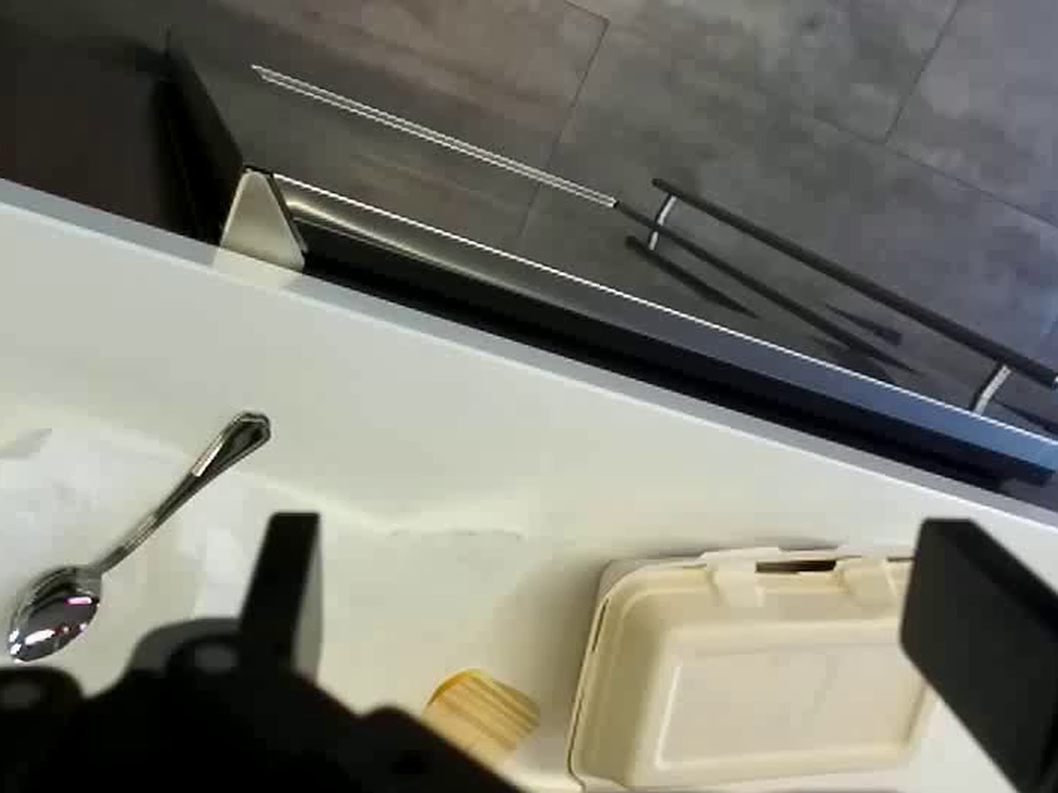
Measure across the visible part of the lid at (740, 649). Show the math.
Real size ≈ 13.3 cm
Edge pixels: (730, 552), (755, 778)
Size in the image = √((755 − 730)² + (778 − 552)²) = 227 px
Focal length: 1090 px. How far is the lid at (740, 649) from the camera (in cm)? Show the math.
Depth = focal length × real size ÷ size in the image = 1090 × 13.3 ÷ 227 = 63.9 cm
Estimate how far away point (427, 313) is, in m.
0.61
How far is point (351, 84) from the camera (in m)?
1.43
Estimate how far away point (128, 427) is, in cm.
52.0
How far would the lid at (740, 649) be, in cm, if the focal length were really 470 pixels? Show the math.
Depth = focal length × real size ÷ size in the image = 470 × 13.3 ÷ 227 = 27.5 cm
